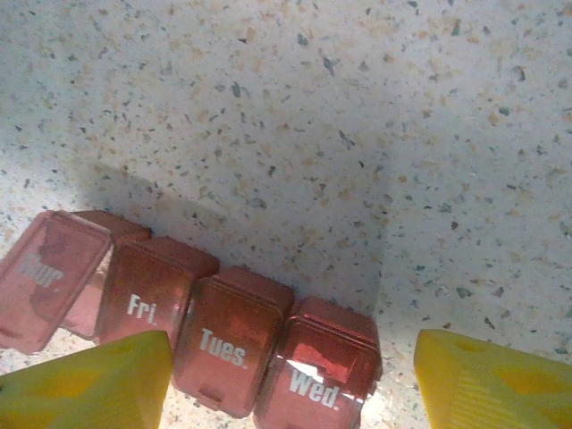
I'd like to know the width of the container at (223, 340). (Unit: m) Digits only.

0.027

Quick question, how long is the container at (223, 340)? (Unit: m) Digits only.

0.042

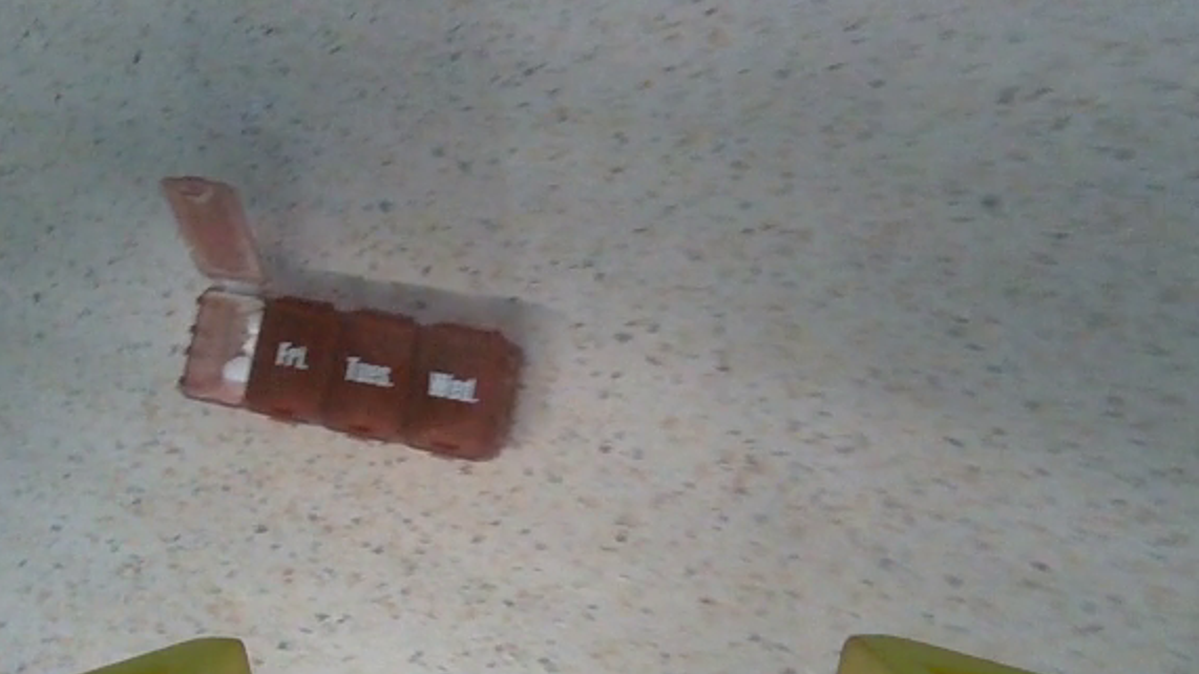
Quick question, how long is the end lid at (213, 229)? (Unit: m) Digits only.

0.039

